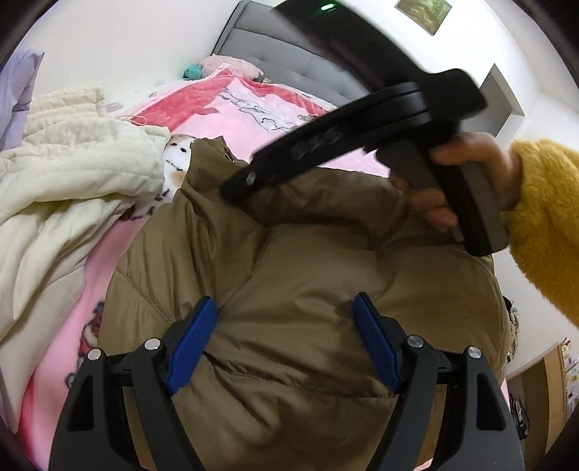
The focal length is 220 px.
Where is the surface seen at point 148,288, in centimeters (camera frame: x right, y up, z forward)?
(-8.5, -2.7, 11.7)

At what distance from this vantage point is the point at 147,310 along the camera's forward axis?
0.360 ft

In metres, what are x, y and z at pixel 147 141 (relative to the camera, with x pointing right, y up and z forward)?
(-0.170, 0.125, 0.212)

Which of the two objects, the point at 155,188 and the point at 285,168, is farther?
the point at 155,188

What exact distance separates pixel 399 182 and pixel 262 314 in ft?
0.421

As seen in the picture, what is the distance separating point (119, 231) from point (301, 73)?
4.853ft

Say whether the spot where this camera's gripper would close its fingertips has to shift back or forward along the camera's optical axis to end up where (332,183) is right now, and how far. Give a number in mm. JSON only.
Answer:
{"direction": "forward", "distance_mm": 33}

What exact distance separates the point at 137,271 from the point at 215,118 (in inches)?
20.09

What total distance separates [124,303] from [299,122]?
0.879 metres

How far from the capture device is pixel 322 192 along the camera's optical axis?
160 millimetres

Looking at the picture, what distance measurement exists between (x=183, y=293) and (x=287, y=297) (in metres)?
0.064

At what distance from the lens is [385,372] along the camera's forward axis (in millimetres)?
68

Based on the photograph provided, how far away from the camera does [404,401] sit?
0.145 ft

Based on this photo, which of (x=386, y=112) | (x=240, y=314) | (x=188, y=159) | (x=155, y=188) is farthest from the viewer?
(x=188, y=159)

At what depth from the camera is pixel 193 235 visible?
146 millimetres

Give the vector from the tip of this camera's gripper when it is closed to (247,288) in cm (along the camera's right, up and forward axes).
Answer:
(-2.6, 0.5, 1.2)

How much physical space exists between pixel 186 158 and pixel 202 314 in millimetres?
313

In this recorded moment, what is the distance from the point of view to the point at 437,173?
114 mm

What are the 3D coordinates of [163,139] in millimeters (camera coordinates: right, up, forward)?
(-196, 164, 285)

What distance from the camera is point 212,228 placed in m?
0.152

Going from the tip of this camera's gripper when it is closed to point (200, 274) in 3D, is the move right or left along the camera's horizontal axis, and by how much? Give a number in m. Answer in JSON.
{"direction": "left", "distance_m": 0.057}

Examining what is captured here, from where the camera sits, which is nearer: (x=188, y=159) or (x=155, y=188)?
(x=155, y=188)

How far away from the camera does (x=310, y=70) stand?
1.139 meters

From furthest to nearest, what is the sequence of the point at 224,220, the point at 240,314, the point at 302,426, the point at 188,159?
the point at 188,159 → the point at 224,220 → the point at 240,314 → the point at 302,426

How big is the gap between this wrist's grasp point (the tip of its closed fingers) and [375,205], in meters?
0.096

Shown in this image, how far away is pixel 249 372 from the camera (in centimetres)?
11.1

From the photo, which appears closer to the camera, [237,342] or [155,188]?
[237,342]
